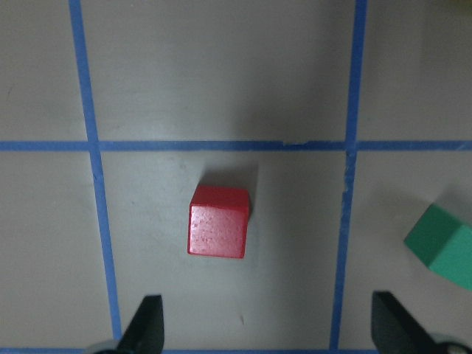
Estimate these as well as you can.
To make the green block at 439,239 bump the red block at 218,217 by a sideways shove, should the shove go rightward or leftward, as the camera sees it?
leftward
Suppose each object is pasted where the other one was. Is the red block at 218,217 now to the left or right of the green block at 439,239?
right
